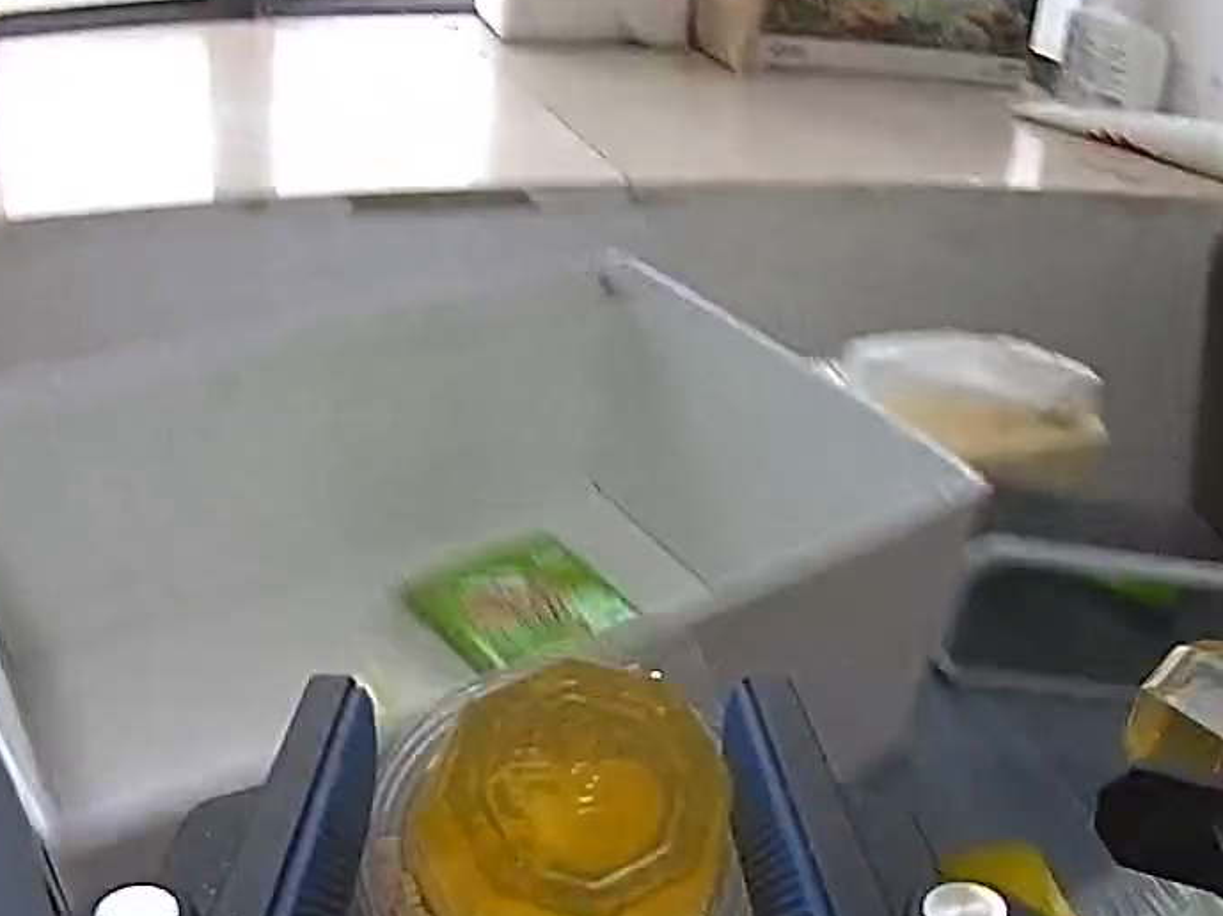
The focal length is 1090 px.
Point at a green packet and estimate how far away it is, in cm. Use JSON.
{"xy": [520, 597], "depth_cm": 42.7}
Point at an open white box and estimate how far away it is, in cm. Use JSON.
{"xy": [432, 505], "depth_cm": 46.7}
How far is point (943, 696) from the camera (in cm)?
41.2
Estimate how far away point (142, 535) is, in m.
0.395
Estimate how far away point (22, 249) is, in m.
0.465
